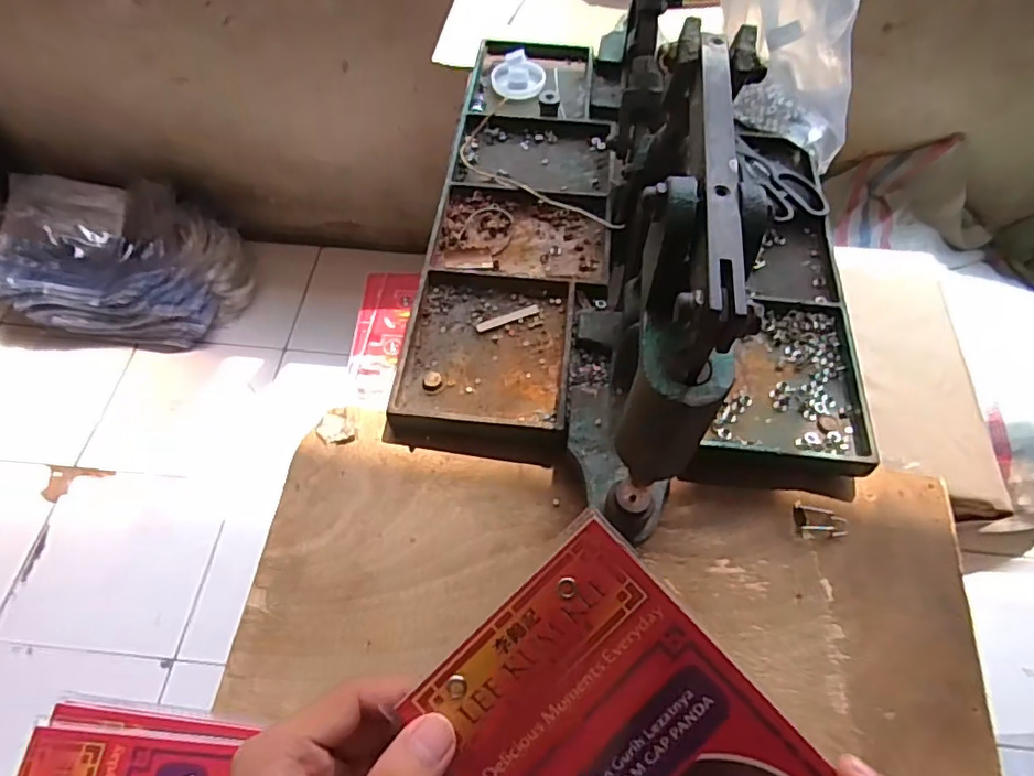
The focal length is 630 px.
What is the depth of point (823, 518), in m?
0.434
